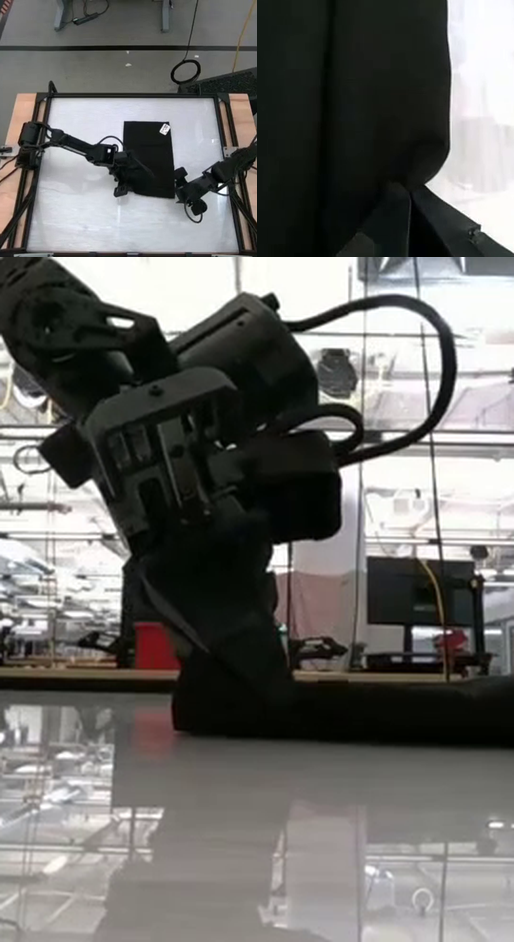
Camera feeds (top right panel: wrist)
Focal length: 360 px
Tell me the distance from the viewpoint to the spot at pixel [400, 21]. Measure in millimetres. 132 millimetres.
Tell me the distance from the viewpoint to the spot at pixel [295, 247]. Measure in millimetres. 104 millimetres.
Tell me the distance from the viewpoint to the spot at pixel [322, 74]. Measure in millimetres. 121 millimetres.
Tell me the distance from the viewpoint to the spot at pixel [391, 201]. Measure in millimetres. 91 millimetres.
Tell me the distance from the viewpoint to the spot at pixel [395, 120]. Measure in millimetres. 123 millimetres.
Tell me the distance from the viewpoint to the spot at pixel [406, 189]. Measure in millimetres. 102 millimetres.
